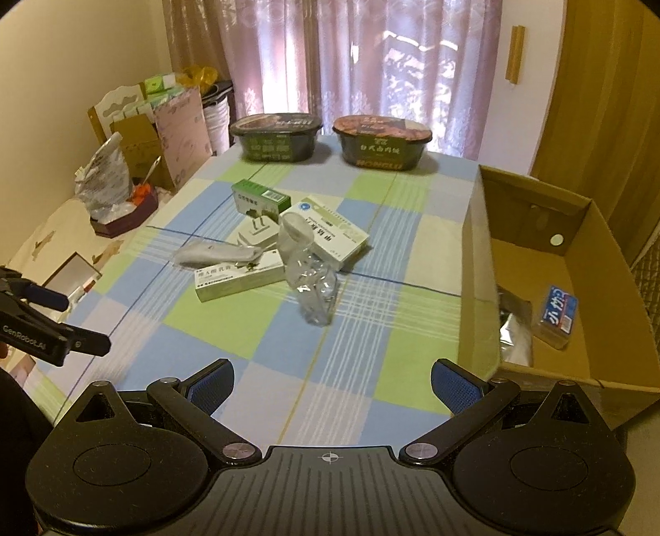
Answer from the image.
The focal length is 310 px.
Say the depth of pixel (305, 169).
Approximately 662 millimetres.
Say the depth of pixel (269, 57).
Approximately 1364 millimetres.
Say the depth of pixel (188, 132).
Approximately 1268 millimetres.
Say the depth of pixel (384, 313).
Approximately 396 millimetres.
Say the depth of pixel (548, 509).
Approximately 32 millimetres.
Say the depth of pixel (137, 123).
Approximately 1011 millimetres.
